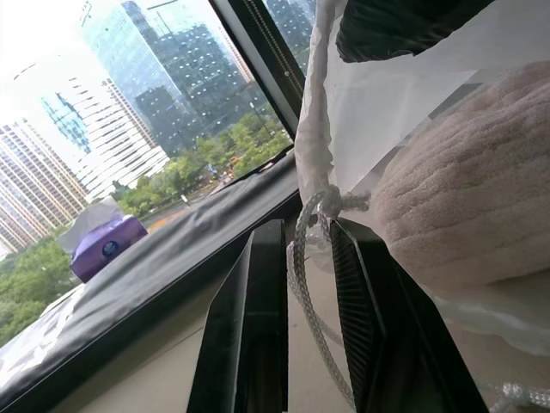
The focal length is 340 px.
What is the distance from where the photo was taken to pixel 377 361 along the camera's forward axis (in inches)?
2.45

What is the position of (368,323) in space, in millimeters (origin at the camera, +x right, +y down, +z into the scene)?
(18, 22, 65)

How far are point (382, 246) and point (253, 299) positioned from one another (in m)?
0.03

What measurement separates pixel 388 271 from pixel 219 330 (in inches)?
1.46

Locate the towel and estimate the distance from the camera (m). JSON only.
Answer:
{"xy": [468, 202], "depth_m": 0.135}

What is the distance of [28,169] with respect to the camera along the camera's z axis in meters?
1.20

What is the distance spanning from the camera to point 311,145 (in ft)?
0.41

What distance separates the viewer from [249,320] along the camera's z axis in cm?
6.3

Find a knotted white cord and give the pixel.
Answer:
[323,215]

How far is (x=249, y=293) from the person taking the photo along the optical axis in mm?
67

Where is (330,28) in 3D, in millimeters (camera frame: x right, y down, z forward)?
(19, -64, 121)

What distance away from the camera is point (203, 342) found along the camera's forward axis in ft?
0.20

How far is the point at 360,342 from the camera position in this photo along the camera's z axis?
6.9 centimetres

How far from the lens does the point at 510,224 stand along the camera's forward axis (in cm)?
12.6
